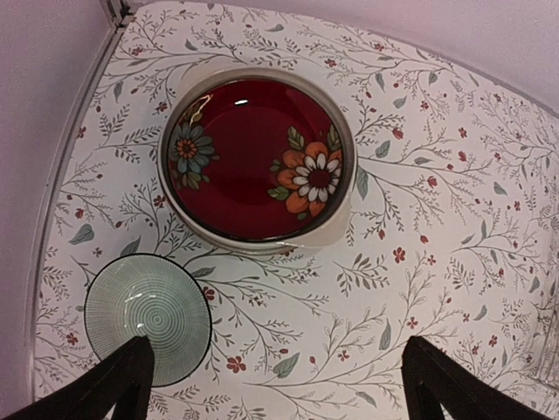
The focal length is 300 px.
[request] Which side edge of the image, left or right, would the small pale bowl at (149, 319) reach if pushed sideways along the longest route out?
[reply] right
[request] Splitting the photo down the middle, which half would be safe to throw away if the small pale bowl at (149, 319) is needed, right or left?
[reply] right
